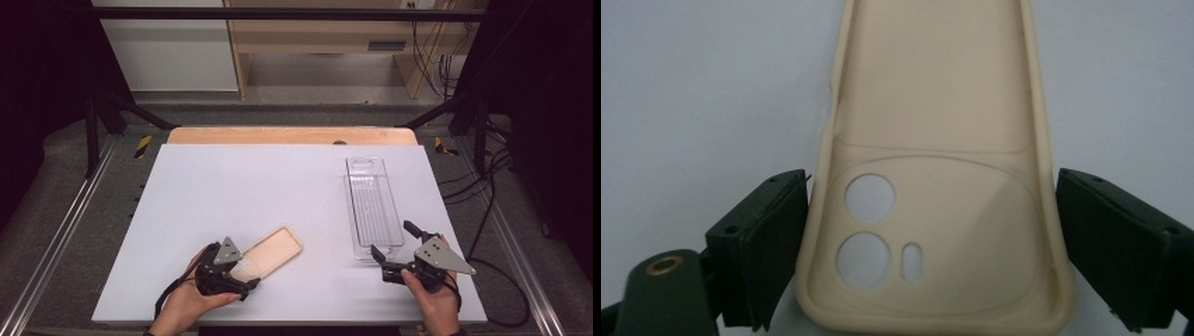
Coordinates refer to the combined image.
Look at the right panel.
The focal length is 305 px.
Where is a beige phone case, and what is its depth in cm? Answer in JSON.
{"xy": [937, 140], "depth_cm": 10.4}
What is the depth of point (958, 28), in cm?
13.0
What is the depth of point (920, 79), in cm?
11.9
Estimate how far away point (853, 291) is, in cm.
8.6
